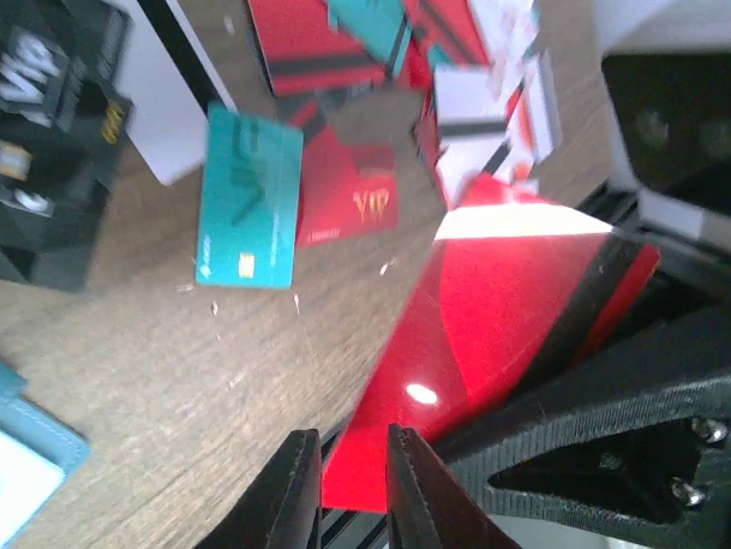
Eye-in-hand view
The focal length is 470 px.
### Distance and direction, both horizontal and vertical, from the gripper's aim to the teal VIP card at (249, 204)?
Just 2.1in to the left and 0.3in up.

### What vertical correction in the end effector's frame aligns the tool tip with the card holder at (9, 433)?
It's 1.9in down.

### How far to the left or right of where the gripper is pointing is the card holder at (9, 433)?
Around 5.0in to the left.

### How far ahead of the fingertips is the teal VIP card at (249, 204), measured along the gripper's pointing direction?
Around 6.4in to go.

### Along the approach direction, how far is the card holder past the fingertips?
About 2.3in along the axis.

